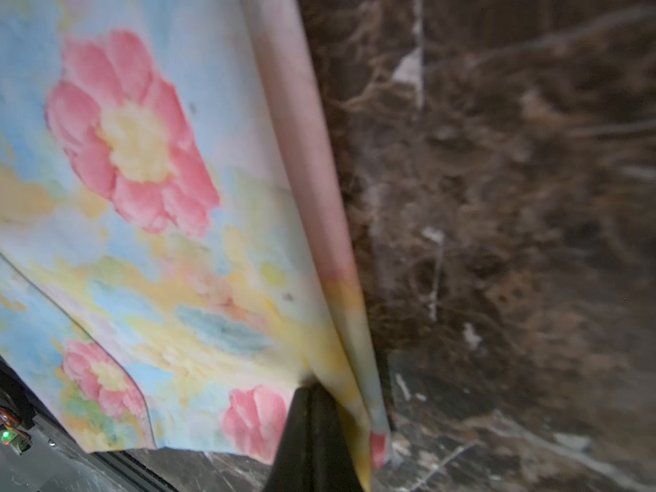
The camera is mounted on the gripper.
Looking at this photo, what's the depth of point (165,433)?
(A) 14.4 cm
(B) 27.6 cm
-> (A) 14.4 cm
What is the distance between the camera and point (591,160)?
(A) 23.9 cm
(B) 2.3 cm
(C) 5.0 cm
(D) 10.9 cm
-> (C) 5.0 cm
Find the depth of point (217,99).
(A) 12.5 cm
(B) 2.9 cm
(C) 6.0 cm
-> (C) 6.0 cm
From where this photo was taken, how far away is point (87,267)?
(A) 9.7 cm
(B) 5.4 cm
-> (A) 9.7 cm
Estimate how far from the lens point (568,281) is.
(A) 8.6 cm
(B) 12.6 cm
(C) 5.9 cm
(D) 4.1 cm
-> (C) 5.9 cm
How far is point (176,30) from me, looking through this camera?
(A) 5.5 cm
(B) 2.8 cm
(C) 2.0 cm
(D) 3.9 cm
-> (A) 5.5 cm
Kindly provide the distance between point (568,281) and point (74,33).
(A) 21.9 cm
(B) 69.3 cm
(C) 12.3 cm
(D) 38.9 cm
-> (C) 12.3 cm
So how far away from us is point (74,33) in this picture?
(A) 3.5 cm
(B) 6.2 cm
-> (B) 6.2 cm
